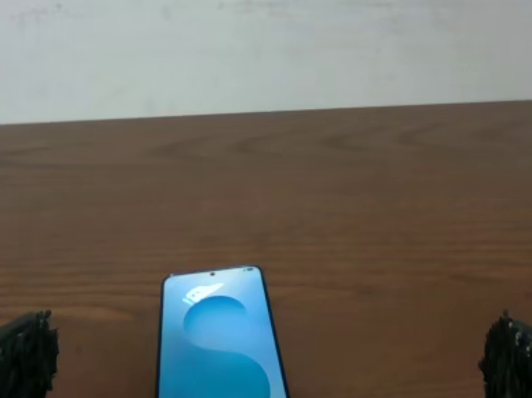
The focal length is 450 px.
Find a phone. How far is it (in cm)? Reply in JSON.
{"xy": [223, 393], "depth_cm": 25.2}
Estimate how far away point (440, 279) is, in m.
0.342
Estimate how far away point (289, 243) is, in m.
0.378
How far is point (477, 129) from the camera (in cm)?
57.1
